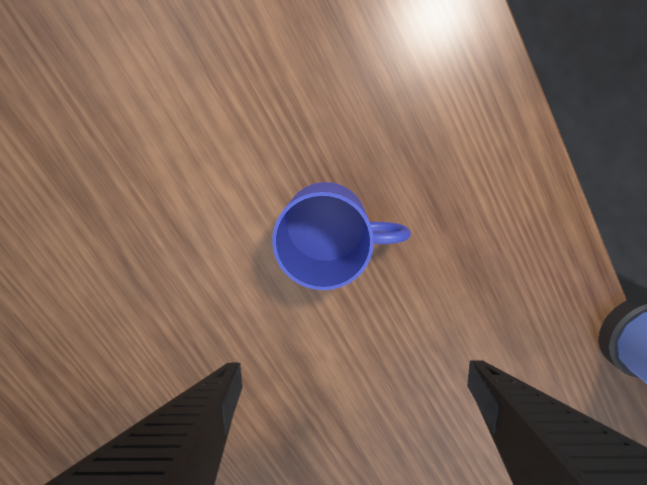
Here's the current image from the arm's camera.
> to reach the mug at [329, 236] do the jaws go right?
no
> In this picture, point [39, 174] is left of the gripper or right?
left
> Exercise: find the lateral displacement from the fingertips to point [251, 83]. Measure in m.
0.085 m left
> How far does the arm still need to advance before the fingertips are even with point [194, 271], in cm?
24.3 cm
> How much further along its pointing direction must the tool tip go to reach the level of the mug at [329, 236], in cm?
23.6 cm
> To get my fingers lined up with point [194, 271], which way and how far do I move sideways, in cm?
15.7 cm left
